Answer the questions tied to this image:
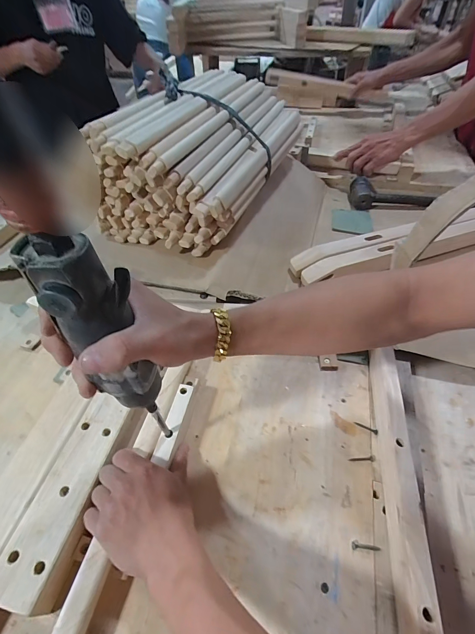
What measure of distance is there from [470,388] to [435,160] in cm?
73.2

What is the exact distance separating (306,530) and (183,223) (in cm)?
46.4

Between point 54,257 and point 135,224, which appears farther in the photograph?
point 135,224

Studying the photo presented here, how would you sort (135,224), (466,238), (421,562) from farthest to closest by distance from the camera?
(466,238) > (135,224) > (421,562)

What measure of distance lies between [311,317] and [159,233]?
360mm

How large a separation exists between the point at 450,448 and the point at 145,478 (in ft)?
1.251

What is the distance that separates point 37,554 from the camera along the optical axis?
0.972 feet

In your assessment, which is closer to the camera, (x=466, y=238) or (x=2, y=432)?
(x=2, y=432)

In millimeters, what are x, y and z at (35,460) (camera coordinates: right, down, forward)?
(-230, 163, 353)

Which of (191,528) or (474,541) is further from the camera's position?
(474,541)

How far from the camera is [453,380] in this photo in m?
0.476

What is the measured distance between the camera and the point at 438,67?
99.6 centimetres

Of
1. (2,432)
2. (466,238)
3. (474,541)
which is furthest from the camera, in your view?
(466,238)

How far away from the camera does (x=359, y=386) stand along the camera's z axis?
17.65 inches

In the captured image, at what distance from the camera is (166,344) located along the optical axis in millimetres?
220

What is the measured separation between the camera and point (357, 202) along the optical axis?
76.8 centimetres

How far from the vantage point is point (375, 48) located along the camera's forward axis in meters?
1.203

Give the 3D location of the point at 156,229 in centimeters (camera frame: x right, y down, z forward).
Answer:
(-14.3, -15.4, 54.4)

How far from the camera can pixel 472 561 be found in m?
0.330

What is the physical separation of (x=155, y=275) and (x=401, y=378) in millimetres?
414

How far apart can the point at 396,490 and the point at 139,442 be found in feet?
0.940

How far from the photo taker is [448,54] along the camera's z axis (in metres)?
0.952

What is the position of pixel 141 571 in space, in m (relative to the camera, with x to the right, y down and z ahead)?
(-0.085, 0.227, 0.276)
